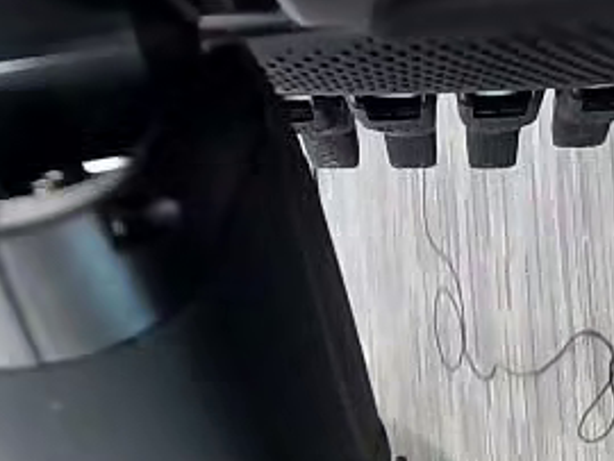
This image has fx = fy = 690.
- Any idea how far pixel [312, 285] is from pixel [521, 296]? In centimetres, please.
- 182.2 centimeters
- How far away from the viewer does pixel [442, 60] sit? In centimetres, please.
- 7.4 centimeters
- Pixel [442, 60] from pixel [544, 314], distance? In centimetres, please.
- 170.6 centimeters
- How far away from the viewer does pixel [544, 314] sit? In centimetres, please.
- 166.1 centimeters
